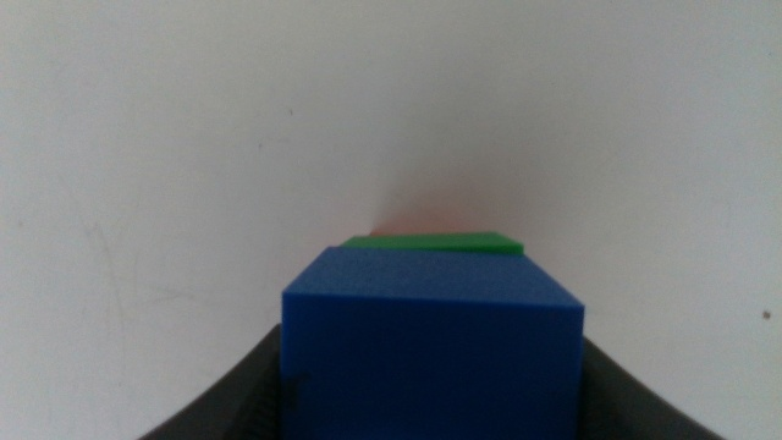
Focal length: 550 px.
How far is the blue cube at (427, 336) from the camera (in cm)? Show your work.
Actual span ≈ 5.2 cm
Opposite edges: (281, 336), (582, 336)
Span in pixels = 582 - 281 = 301 px
Distance = focal length * actual span / span in pixels = 550 * 5.2 / 301 = 9.5 cm
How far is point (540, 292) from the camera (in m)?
0.10
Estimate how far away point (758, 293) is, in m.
0.24
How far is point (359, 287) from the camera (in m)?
0.10
